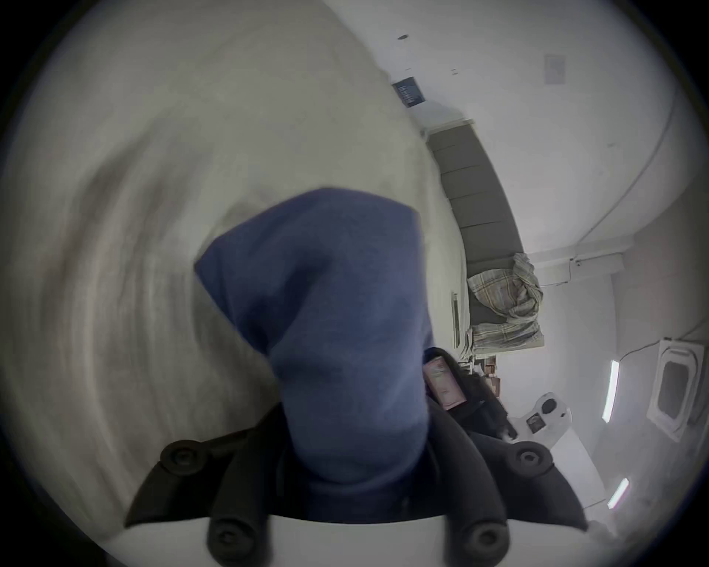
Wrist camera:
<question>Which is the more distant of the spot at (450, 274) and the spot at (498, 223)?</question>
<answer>the spot at (498, 223)</answer>
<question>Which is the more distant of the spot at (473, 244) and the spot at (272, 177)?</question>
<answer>the spot at (473, 244)</answer>
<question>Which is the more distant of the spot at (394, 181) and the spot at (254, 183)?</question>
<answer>the spot at (394, 181)</answer>
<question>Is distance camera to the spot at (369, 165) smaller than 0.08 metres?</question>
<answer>no</answer>
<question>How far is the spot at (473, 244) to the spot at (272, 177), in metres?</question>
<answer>about 0.862 metres</answer>
